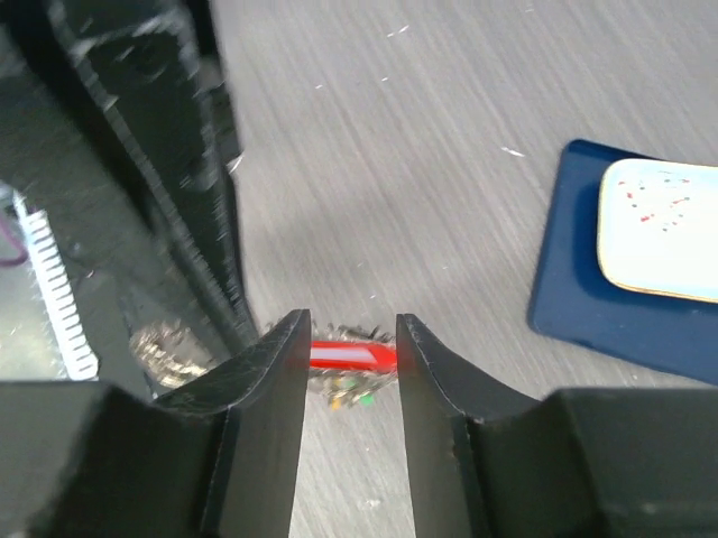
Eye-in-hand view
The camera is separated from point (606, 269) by 40.8 cm.
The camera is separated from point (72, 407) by 3.3 cm.
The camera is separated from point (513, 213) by 44.6 cm.
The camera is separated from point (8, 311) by 43.1 cm.
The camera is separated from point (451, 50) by 47.9 cm.
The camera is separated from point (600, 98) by 46.8 cm.
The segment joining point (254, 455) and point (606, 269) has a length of 41.9 cm.
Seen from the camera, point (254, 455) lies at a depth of 7.2 cm.
